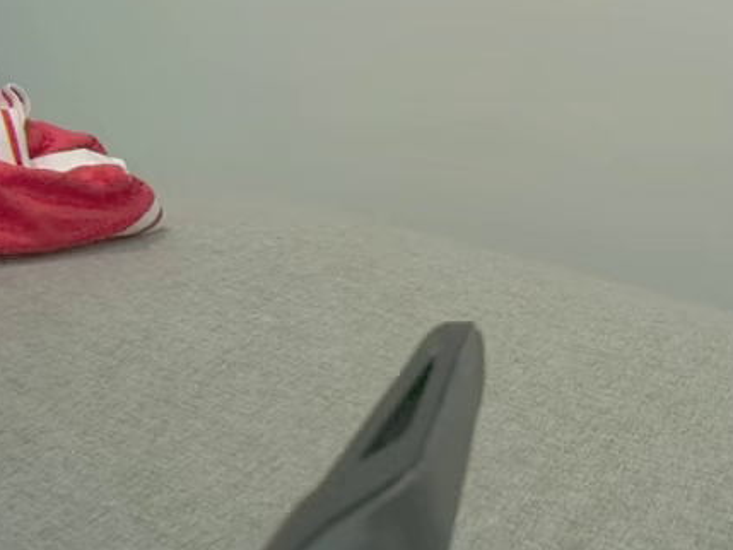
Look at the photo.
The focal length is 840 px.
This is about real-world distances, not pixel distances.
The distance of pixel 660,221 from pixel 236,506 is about 19.9 inches.
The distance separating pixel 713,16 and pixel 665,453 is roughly 17.1 inches.
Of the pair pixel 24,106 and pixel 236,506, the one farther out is pixel 24,106.
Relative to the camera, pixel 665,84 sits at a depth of 25.0 inches.
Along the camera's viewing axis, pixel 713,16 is 23.2 inches out.
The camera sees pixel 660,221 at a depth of 26.9 inches.
